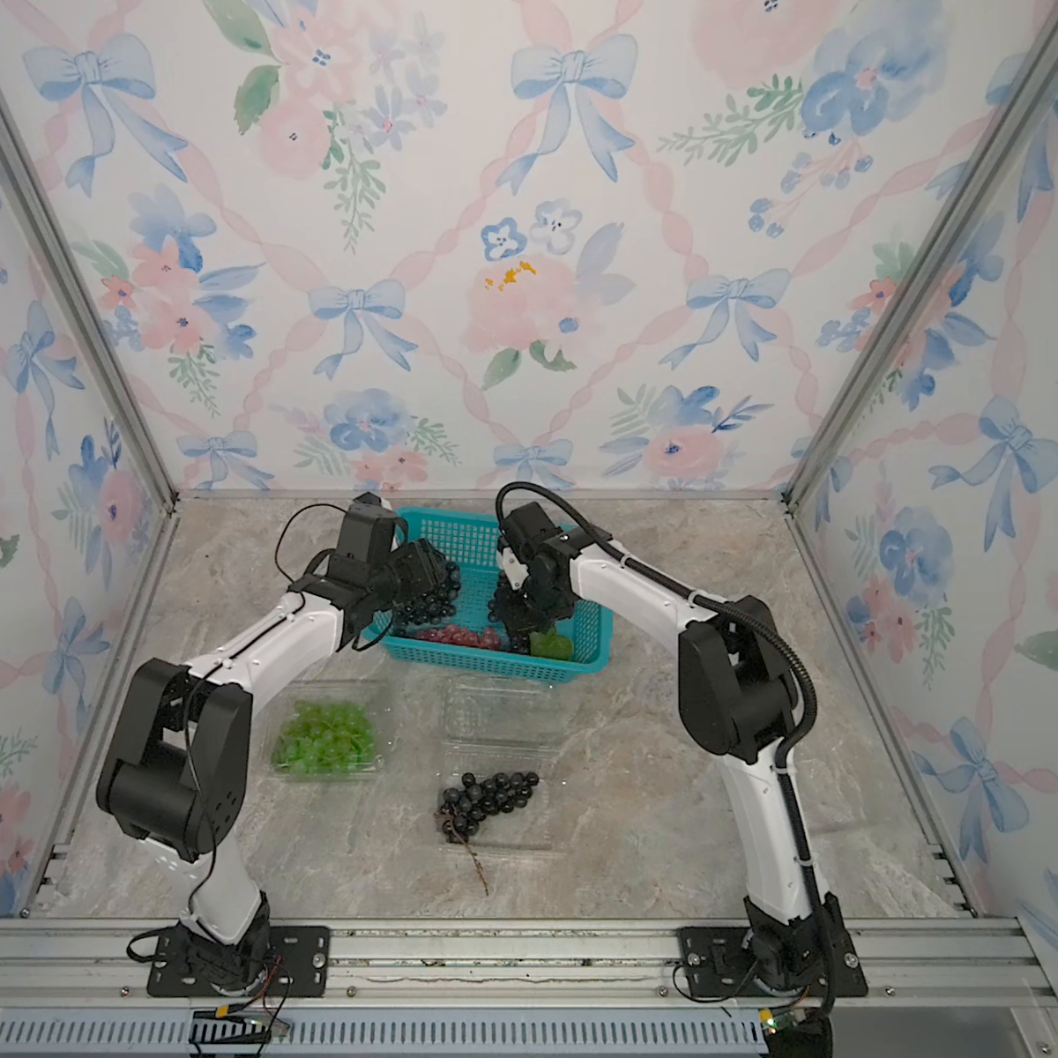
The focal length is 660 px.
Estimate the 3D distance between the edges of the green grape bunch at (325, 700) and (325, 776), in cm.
9.7
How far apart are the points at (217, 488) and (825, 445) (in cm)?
111.0
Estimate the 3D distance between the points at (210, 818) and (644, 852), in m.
0.594
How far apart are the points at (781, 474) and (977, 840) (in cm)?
65.9
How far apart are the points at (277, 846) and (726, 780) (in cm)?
54.9
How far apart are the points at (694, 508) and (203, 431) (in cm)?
89.8
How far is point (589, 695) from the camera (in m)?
0.980
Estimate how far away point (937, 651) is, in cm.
91.5
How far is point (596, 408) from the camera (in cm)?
112.3
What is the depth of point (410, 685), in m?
0.987
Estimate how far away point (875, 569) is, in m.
1.053
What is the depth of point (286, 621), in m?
0.608
